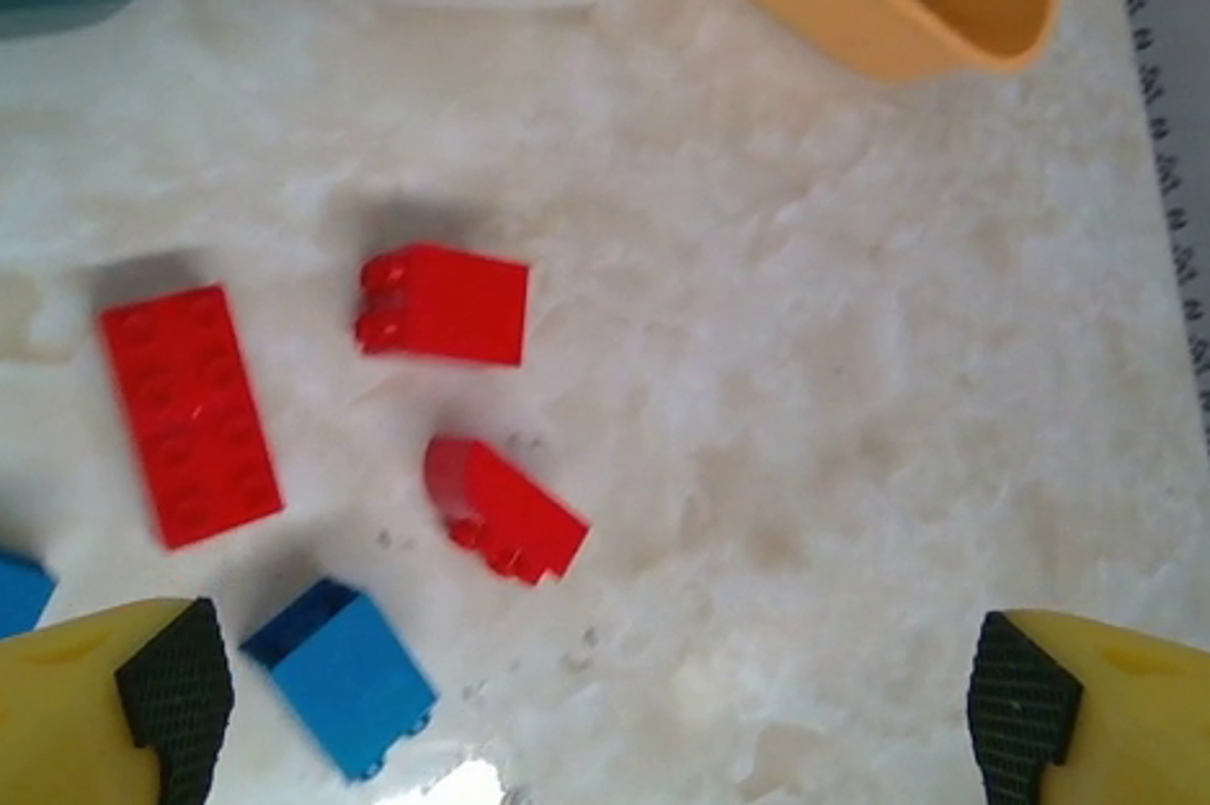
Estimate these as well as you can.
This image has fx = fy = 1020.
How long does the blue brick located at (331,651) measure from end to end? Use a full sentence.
Lengthwise, the blue brick located at (331,651) comes in at around 0.046 meters.
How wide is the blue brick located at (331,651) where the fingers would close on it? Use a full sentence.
The blue brick located at (331,651) is approximately 0.030 meters in width.
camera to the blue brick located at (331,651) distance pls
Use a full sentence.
The camera is separated from the blue brick located at (331,651) by 0.261 meters.
